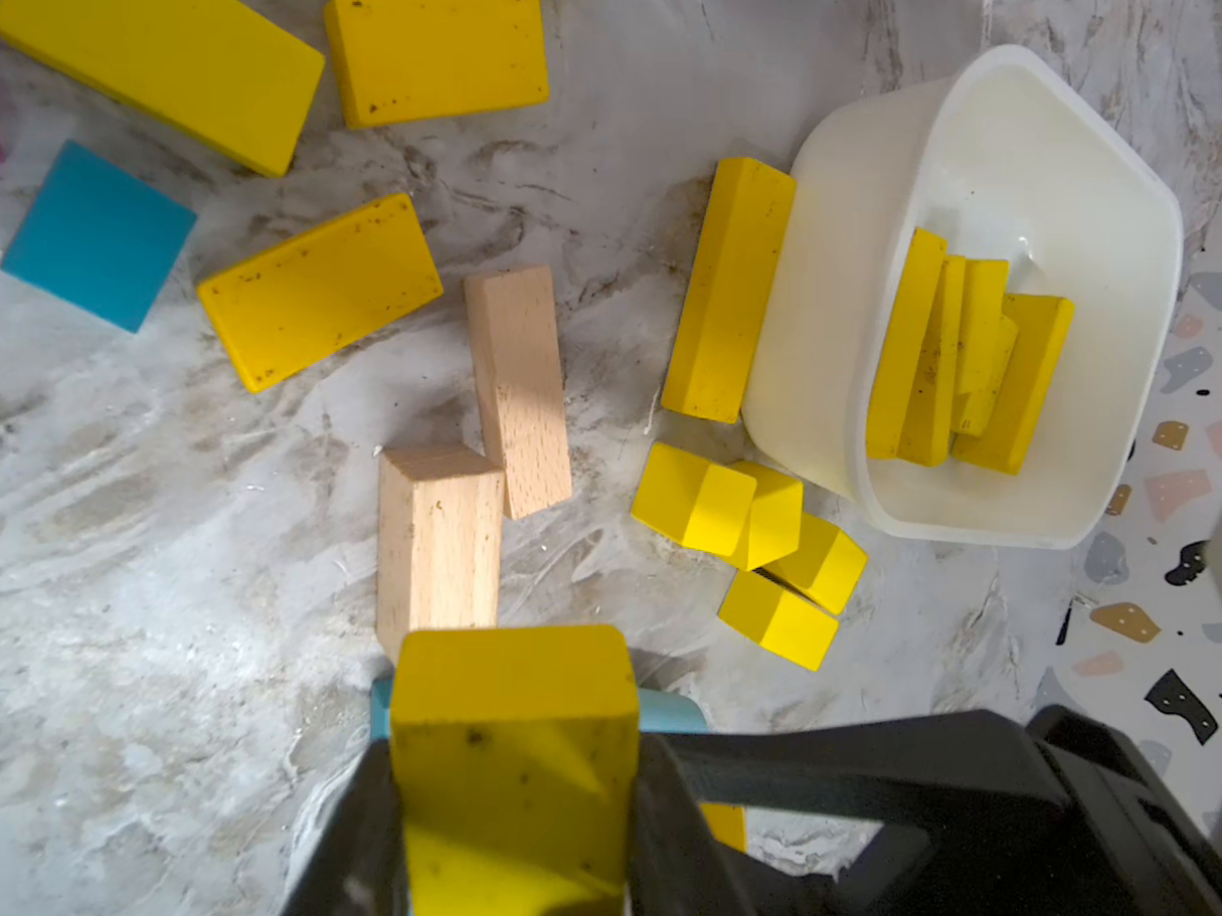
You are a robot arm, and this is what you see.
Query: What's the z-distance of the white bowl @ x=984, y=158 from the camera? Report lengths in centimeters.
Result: 30.4 centimeters.
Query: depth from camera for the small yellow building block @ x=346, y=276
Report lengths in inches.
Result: 7.0 inches.
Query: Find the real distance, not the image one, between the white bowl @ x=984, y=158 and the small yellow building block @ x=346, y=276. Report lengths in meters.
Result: 0.292 meters.
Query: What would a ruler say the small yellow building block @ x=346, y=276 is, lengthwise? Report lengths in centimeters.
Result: 5.8 centimeters.
